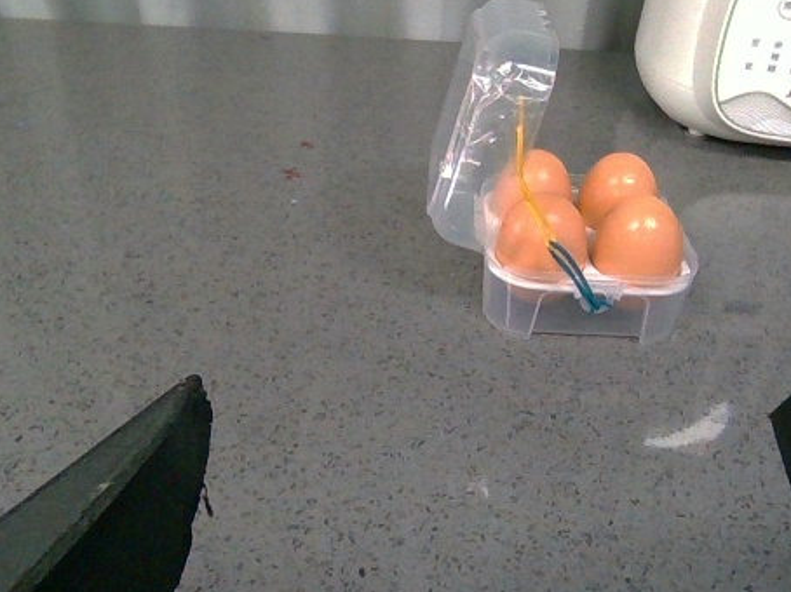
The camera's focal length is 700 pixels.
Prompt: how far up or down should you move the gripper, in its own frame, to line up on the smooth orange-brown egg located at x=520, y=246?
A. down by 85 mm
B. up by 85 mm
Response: A.

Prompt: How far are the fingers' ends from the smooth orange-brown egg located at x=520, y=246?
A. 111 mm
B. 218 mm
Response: B.

